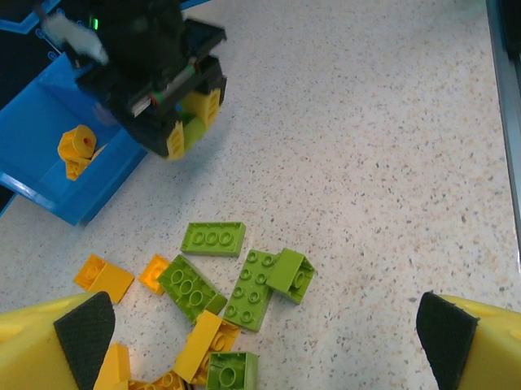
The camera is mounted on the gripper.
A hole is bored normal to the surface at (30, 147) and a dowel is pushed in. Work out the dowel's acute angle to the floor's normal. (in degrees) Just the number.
87

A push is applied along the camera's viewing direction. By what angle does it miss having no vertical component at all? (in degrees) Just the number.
48

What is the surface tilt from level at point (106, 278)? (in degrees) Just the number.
88

